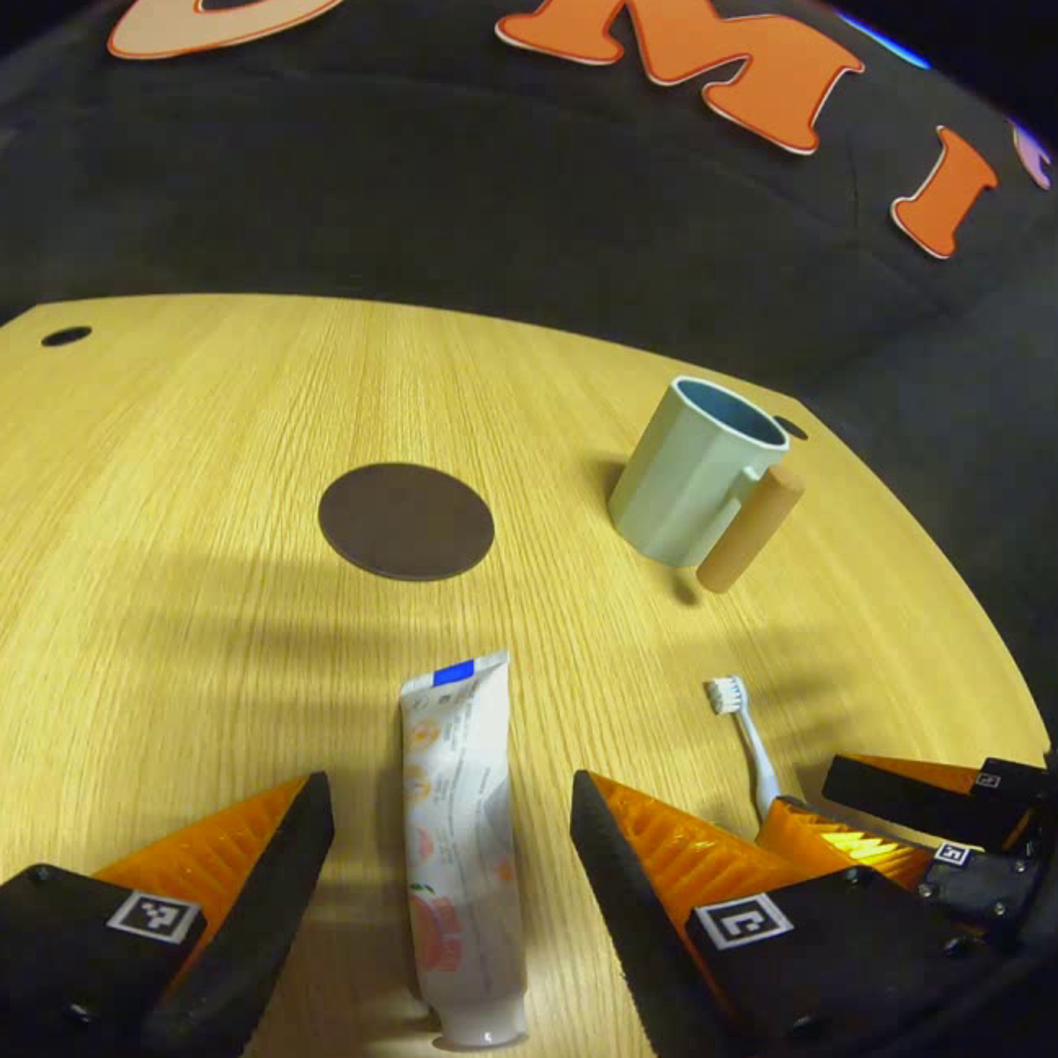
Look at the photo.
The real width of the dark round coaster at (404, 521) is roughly 95 millimetres.
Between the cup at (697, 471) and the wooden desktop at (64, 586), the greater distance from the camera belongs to the cup.
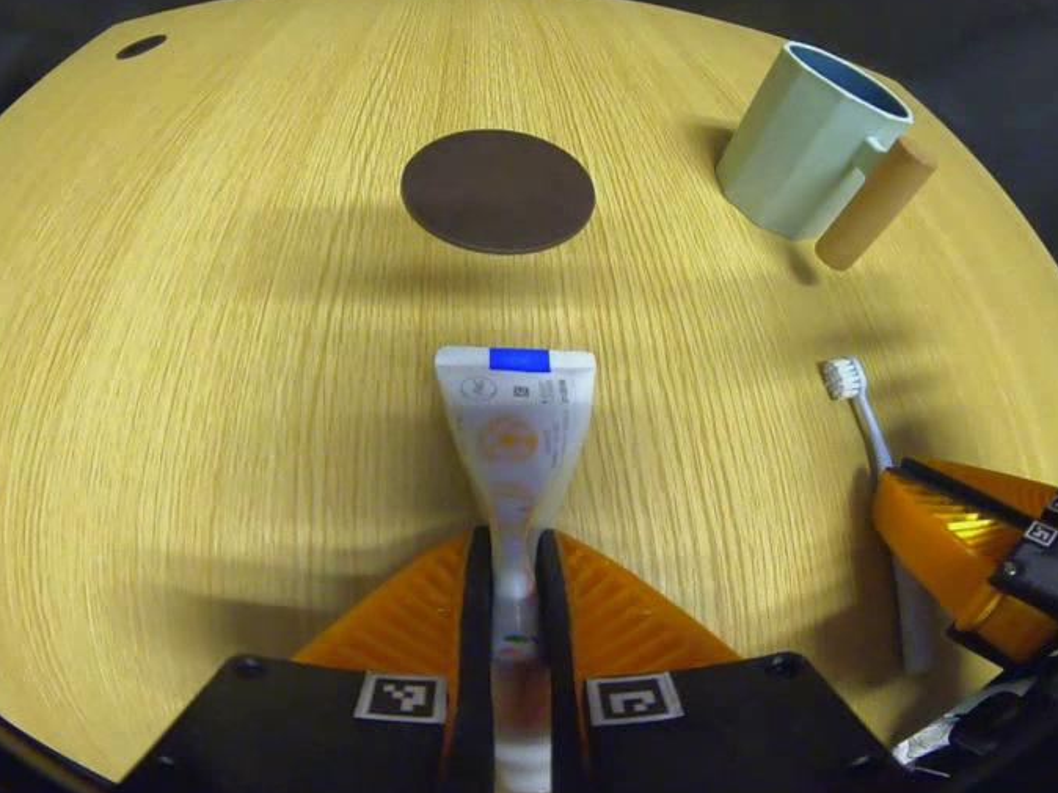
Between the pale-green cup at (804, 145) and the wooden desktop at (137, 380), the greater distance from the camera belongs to the pale-green cup.
